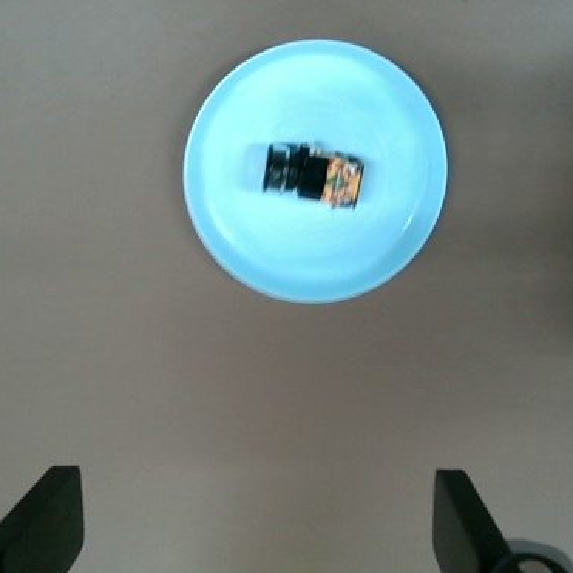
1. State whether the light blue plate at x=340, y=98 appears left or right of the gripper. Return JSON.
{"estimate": "right"}
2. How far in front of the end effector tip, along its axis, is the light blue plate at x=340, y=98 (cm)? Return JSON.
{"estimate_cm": 26.7}
